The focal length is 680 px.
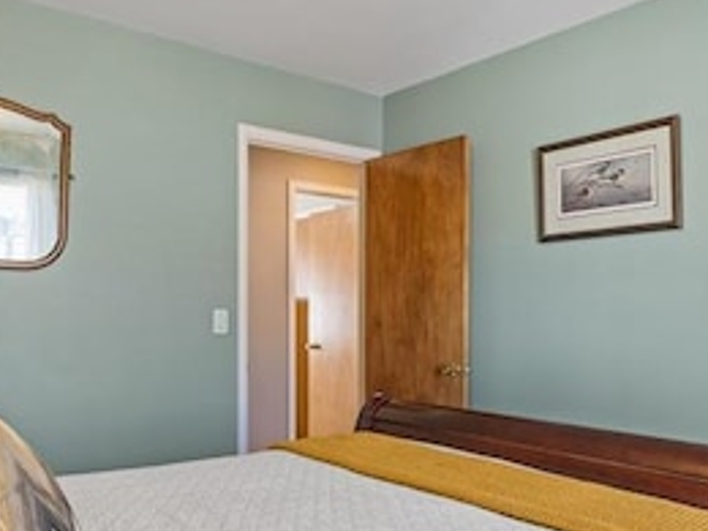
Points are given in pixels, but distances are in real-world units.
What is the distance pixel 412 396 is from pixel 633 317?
1276 millimetres

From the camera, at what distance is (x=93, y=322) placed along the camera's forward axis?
3003 mm

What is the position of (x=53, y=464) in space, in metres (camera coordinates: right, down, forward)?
(-1.21, 0.83, 2.87)

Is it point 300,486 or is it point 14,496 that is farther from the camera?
point 300,486

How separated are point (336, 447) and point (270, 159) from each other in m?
2.78

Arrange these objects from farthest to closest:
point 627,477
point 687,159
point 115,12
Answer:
point 115,12, point 687,159, point 627,477

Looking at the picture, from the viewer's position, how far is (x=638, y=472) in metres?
1.55

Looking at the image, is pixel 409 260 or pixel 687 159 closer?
pixel 687 159

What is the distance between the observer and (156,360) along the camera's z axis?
314cm

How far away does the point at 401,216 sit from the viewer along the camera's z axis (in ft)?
11.9

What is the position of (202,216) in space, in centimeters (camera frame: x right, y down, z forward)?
(-68, -21, 329)

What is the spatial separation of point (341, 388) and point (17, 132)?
276 centimetres

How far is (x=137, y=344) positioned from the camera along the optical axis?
310cm

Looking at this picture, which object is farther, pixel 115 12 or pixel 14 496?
pixel 115 12

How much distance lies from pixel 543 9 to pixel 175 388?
2302 mm

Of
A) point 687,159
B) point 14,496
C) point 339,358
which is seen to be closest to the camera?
point 14,496

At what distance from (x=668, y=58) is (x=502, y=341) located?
1.41m

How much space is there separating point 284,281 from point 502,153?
1888mm

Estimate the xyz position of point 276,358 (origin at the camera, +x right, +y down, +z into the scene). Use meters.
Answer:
(-0.48, 0.63, 4.51)

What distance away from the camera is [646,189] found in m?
2.63

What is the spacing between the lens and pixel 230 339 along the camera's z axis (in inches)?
131

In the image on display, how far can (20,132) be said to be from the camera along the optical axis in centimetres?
287

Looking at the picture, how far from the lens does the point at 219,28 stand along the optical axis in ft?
10.2
